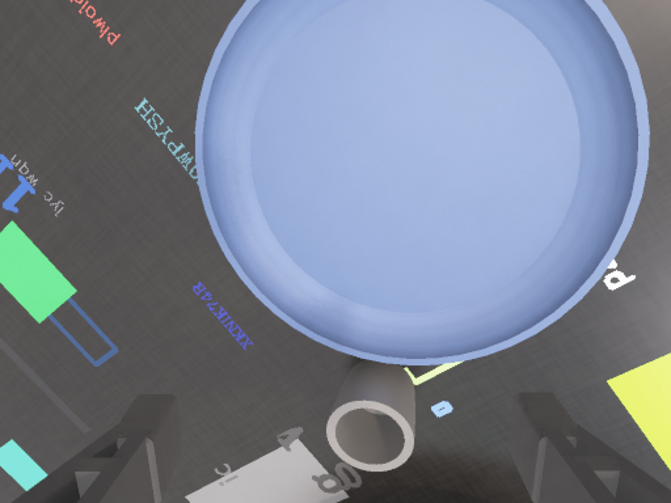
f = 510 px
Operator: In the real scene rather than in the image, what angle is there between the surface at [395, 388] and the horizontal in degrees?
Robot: approximately 87°
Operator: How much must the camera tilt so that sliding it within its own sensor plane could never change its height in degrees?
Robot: approximately 25°
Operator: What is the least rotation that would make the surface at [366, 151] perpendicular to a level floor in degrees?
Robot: approximately 90°
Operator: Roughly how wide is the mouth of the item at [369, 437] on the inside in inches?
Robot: approximately 1.1 in
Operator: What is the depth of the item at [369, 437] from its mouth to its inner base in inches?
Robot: approximately 1.2 in
